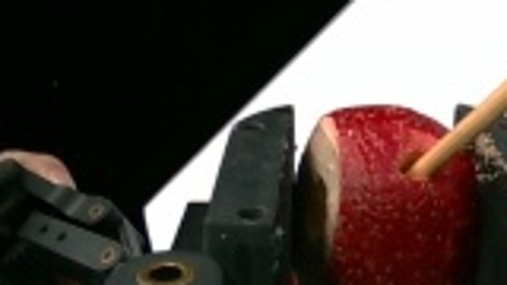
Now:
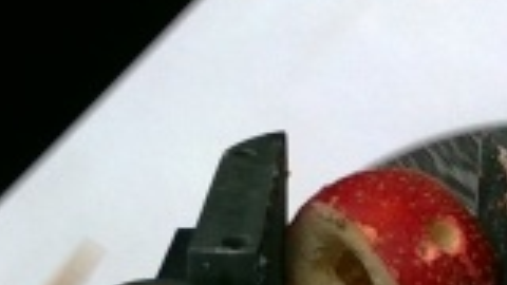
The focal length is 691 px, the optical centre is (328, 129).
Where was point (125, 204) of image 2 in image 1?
[463, 27]
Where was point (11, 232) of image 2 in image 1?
[335, 64]
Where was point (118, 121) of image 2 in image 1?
out of view
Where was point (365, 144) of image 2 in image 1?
out of view
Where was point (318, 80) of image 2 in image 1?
out of view
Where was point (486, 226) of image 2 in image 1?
on the gripper
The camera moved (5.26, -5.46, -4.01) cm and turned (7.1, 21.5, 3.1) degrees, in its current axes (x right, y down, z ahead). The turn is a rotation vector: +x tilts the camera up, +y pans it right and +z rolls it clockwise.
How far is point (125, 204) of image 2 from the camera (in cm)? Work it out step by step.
Same point in image 1: (463, 27)
Lens distortion: small
Corrected for the turn = (463, 27) rotated by (-7.1, -21.5, -3.1) degrees = (197, 114)
Disparity in y = 114 - 204 = -90 px
Pixels from centre = 114 - 129 = -15 px
Depth = (focal length * move down - pixels from centre * move ahead) / disparity = (691 * (-5.46) - (-15) * (-4.01)) / (-90) = (-3772.86 - 60.15) / (-90) = -3833.01 / (-90) = 42.6 cm
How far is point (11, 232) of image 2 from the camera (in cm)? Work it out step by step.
Same point in image 1: (335, 64)
Lens distortion: small
Corrected for the turn = (335, 64) rotated by (-7.1, -21.5, -3.1) degrees = (63, 156)
Disparity in y = 156 - 232 = -76 px
Pixels from centre = 156 - 129 = 27 px
Depth = (focal length * move down - pixels from centre * move ahead) / disparity = (691 * (-5.46) - 27 * (-4.01)) / (-76) = (-3772.86 - (-108.27)) / (-76) = -3664.59 / (-76) = 48.2 cm
